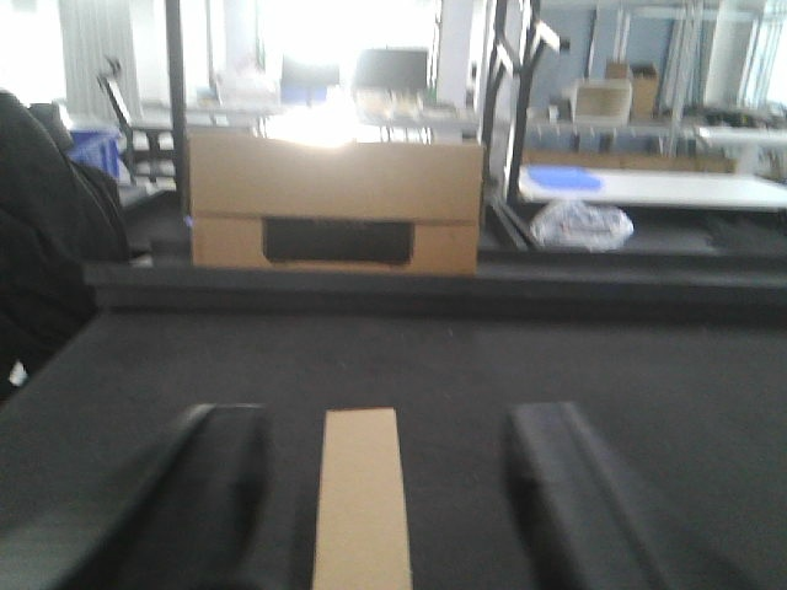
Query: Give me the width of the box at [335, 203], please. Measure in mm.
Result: Just about 197 mm.
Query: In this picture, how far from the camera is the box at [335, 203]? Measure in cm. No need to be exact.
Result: It's 96 cm away.
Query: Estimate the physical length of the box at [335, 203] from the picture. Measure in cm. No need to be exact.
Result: About 46 cm.
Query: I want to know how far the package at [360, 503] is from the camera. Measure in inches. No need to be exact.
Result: I'd say 15 in.
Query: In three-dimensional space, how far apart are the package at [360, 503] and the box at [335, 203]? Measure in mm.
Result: My estimate is 626 mm.
